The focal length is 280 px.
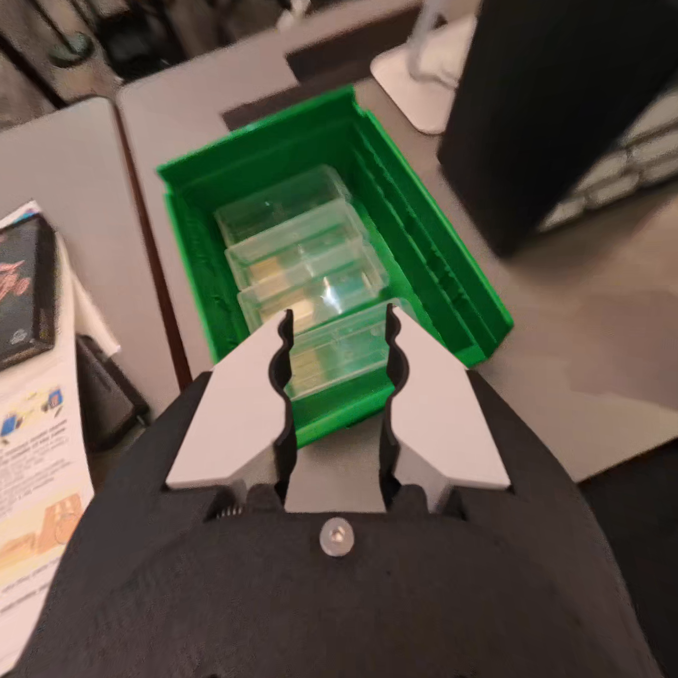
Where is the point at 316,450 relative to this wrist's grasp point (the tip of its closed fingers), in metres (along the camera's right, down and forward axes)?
(-0.023, 0.129, 0.137)

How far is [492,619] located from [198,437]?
6.6cm

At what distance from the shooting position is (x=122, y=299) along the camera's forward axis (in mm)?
349

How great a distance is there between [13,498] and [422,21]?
66.4cm

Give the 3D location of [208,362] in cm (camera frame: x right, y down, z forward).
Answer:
(-14.8, 2.7, 32.1)

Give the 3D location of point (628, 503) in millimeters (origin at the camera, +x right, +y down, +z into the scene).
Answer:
(264, 150, 259)

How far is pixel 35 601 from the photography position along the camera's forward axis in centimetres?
22.4

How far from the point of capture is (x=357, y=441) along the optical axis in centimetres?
28.8

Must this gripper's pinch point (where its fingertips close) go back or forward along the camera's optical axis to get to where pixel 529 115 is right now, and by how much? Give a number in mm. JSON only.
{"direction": "forward", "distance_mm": 73}

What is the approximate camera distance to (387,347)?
308 millimetres

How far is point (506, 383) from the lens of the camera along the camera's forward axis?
0.955ft

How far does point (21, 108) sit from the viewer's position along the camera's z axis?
147.5cm

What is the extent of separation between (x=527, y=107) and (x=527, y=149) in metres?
0.029

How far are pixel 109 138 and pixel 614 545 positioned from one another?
78.2cm

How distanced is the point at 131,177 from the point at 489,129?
0.464 metres

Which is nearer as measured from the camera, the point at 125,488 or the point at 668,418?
the point at 125,488

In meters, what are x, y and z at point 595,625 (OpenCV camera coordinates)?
(0.039, 0.043, 0.043)

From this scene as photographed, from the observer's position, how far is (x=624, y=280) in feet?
1.019

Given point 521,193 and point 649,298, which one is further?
point 649,298

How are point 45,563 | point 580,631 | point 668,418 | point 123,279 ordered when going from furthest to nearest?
1. point 123,279
2. point 668,418
3. point 45,563
4. point 580,631

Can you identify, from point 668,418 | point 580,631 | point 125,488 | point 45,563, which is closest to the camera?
point 580,631

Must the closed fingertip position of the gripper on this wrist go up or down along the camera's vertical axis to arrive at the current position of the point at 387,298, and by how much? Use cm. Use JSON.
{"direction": "up", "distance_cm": 3.0}

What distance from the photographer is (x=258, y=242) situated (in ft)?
1.055

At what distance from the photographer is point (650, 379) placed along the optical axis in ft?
0.921

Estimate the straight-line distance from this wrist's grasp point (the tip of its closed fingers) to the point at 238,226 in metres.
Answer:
0.263

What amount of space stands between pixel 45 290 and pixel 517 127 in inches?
20.21

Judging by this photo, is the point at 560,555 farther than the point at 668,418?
No
